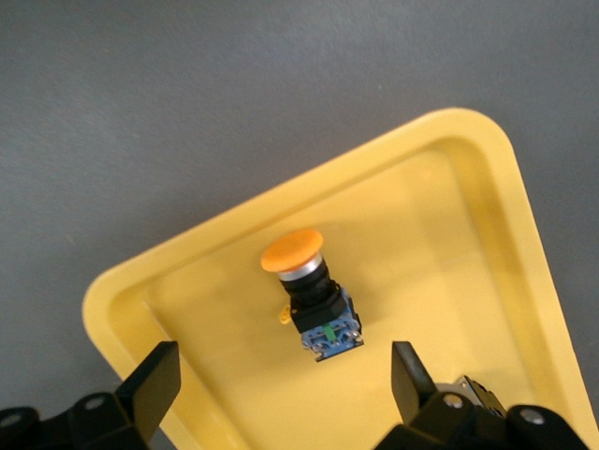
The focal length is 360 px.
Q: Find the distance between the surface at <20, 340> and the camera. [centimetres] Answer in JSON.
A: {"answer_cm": 25.4}
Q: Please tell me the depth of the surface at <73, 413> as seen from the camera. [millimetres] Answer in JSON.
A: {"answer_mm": 103}
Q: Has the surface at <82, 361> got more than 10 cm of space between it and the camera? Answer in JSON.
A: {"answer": true}
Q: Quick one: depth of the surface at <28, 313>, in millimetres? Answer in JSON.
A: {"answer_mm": 247}
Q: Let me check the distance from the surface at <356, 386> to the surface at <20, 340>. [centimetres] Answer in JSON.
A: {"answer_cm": 24.3}
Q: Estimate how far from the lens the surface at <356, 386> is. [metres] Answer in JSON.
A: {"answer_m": 0.267}
